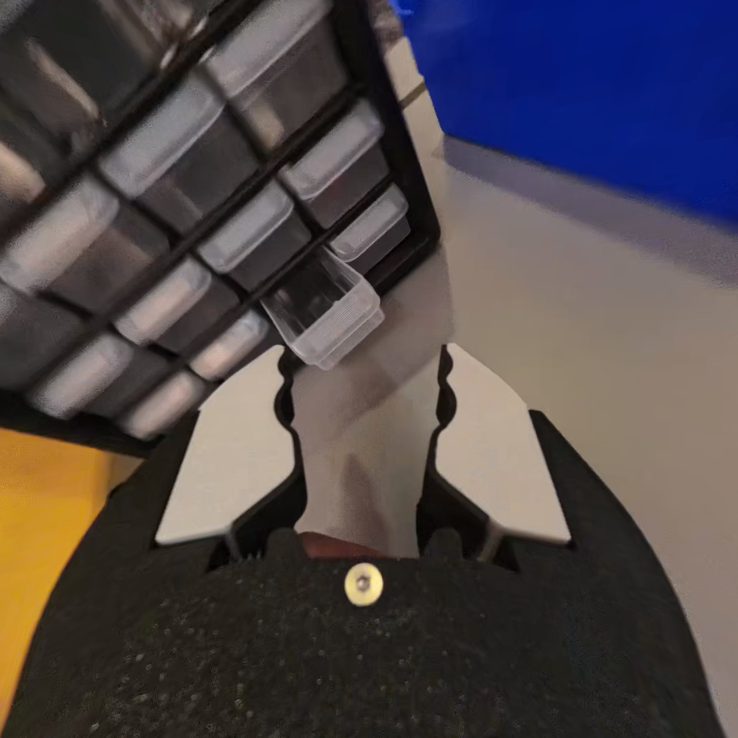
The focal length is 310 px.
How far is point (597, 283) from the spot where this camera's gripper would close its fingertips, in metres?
0.14

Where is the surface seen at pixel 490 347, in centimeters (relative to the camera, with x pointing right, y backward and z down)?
(7.1, -18.2, -1.3)

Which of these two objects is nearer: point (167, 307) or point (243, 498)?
point (243, 498)

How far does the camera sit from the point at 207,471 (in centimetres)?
7.2

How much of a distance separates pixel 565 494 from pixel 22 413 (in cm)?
23.9

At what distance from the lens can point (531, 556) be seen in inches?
2.21

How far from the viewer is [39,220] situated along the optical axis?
4.96 inches

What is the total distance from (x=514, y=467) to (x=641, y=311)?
0.464 feet

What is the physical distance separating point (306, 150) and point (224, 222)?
56 mm

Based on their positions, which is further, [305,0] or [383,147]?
[383,147]

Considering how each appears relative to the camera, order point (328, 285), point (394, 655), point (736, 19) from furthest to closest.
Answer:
point (328, 285)
point (736, 19)
point (394, 655)

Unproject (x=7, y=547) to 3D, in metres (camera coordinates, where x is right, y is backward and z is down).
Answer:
(-0.227, -0.194, 0.112)

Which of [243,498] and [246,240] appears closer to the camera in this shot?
[243,498]

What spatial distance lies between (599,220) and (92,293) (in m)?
0.28

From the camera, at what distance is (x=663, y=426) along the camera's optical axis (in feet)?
0.43

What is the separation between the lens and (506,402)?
0.303 ft

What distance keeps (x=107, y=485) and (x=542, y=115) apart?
1.436 feet

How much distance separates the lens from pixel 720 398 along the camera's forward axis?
0.420ft

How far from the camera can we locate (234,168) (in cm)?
15.0

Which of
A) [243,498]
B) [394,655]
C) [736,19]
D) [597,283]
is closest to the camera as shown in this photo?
[394,655]

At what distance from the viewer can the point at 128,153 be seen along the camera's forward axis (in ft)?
0.41

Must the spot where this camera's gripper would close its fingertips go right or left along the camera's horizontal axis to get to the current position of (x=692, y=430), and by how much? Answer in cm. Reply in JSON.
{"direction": "right", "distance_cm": 13.5}

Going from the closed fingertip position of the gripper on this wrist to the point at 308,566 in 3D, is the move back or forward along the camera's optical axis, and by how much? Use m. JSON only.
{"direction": "back", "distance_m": 0.092}

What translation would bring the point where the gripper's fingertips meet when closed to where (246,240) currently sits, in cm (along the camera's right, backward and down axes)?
(-6.3, -1.8, -5.7)

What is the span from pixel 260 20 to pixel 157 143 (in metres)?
0.06

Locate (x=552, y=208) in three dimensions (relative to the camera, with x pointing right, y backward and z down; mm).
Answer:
(122, -206, -107)

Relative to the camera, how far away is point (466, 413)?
89 mm
